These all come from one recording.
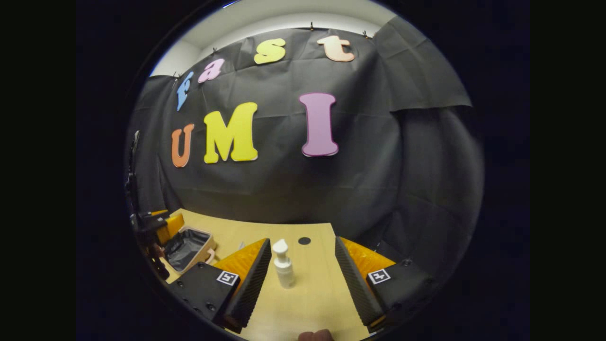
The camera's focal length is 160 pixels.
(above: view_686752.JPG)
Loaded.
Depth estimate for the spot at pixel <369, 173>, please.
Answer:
71.8 centimetres
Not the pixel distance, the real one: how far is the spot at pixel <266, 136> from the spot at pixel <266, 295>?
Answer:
72.7 centimetres
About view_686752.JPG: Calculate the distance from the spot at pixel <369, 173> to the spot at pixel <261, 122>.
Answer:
59.5 centimetres
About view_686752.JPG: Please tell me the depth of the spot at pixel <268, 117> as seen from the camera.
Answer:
66.2 centimetres
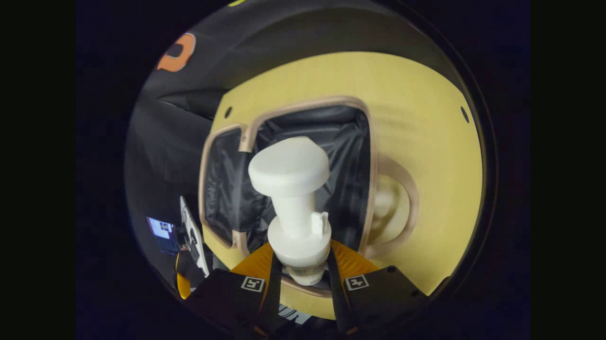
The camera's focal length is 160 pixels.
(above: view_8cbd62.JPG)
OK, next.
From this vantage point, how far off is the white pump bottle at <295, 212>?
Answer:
7.5 centimetres
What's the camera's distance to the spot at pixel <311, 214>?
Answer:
8.2 centimetres
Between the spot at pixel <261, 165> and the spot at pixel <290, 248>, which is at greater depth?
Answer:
The spot at pixel <290, 248>
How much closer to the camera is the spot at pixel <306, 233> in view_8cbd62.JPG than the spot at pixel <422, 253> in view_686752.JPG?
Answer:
42.3 centimetres
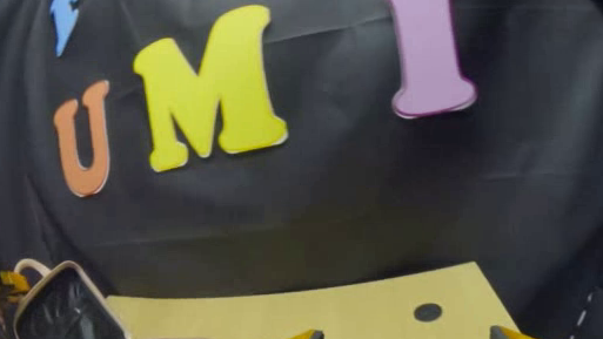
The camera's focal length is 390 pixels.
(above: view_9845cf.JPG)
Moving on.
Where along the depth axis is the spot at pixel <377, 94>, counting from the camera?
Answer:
71.3 centimetres
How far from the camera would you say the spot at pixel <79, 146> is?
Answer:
81.5 centimetres
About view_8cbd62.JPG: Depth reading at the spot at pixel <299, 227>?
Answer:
8.3 centimetres
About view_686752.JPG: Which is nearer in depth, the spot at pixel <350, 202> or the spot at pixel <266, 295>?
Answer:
The spot at pixel <266, 295>
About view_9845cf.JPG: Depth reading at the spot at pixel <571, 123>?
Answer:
66.0 centimetres
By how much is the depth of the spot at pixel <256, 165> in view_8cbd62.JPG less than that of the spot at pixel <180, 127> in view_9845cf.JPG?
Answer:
73.5 centimetres
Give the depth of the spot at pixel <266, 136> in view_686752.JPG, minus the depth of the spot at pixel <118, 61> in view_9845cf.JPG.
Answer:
-10.6 centimetres
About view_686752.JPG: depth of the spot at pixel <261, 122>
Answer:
66.9 centimetres
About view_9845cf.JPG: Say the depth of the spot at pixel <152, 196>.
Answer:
83.7 centimetres
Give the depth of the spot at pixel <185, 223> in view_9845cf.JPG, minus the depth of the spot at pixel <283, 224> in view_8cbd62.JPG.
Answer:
75.5 centimetres
